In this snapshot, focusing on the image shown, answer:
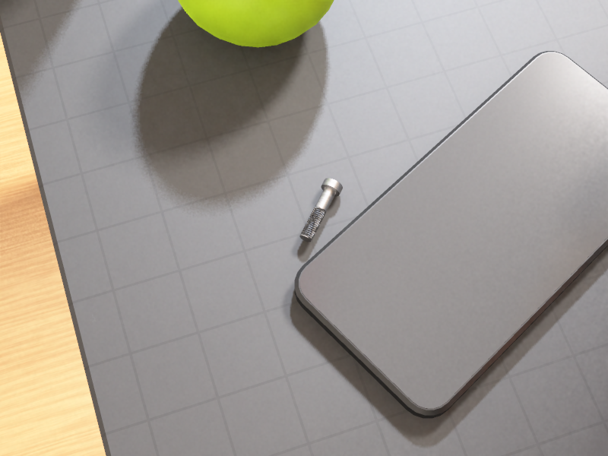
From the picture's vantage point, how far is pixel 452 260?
0.353 m

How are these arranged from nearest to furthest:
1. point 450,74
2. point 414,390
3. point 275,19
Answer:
point 414,390 < point 275,19 < point 450,74

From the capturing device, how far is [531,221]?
0.359 metres

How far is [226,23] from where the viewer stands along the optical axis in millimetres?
361

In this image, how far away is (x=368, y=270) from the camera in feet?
1.150

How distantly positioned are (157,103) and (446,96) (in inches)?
4.56

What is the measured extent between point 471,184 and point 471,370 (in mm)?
72

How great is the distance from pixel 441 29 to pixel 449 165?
0.223ft

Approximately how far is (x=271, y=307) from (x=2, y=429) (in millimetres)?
1008

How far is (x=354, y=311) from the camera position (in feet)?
1.129

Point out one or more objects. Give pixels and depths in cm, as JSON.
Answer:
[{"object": "phone", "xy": [470, 239], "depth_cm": 35.6}]

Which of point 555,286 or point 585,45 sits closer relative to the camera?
point 555,286

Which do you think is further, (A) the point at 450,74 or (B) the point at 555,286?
(A) the point at 450,74

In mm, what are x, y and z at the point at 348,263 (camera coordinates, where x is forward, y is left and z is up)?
(352, -16, -13)

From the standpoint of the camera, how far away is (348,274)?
350 mm

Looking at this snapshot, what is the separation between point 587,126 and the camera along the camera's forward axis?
37.6 cm

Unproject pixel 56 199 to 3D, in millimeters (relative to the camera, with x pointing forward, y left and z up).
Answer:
(369, 94, 11)

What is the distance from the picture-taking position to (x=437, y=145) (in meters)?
0.372
